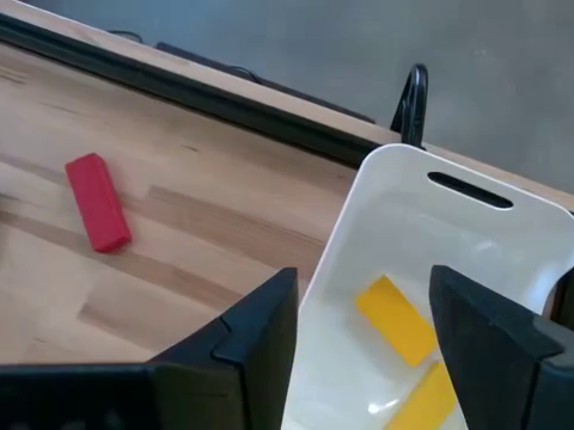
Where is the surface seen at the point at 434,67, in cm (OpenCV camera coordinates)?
(51.4, -51.4, 129.4)

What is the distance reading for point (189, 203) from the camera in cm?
32.7

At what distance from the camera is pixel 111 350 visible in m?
0.30

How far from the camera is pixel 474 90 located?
1.26m

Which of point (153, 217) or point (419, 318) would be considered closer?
point (419, 318)

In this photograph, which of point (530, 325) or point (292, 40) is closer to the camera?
point (530, 325)

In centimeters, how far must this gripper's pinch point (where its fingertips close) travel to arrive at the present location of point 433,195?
18.9

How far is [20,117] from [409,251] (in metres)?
0.35

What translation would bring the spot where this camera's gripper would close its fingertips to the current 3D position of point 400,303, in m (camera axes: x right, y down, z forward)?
(0.060, 0.046, 0.167)

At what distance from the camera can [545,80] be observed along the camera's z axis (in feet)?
4.09

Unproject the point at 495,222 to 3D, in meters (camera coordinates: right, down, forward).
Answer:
(0.151, 0.006, 0.264)

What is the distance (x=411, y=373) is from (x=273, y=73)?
1.23 m

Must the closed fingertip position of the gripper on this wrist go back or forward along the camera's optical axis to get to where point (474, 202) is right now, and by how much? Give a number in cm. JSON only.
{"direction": "forward", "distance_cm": 14.7}

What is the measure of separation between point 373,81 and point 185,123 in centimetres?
109.6

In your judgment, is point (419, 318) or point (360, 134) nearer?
point (419, 318)

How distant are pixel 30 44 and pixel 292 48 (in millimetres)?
1111

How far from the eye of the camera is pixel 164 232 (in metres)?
0.32

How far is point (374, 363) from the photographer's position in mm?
280

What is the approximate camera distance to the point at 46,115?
0.36 m

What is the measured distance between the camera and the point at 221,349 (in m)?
0.06

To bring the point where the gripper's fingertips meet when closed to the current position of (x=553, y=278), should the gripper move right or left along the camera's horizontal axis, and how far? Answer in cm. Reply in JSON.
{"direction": "right", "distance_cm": 14.4}

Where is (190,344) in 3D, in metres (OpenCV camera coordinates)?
(-0.016, 0.022, 0.066)

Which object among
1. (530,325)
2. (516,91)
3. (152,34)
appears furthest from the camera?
(152,34)

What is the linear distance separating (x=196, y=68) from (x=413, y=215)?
8.89 inches

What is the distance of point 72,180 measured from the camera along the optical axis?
12.62 inches

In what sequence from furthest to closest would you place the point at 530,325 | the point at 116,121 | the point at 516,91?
the point at 516,91, the point at 116,121, the point at 530,325

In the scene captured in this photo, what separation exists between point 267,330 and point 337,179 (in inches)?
10.16
